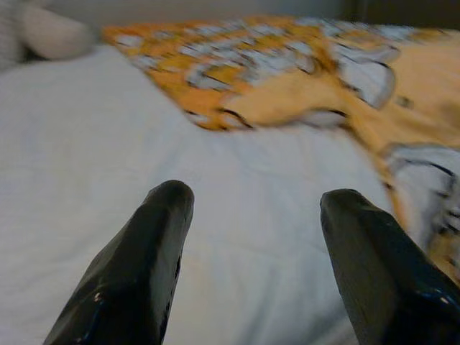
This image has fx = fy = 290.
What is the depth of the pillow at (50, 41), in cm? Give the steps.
Real span ≈ 13.7 cm
Opposite edges: (44, 57), (61, 16)
Span in pixels = √((61 - 44)² + (57 - 16)²) = 44 px
Distance = focal length · real span / span in pixels = 290 · 13.7 / 44 = 90.3 cm
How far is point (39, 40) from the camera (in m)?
0.901
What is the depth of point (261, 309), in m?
0.259
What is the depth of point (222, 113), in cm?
48.6
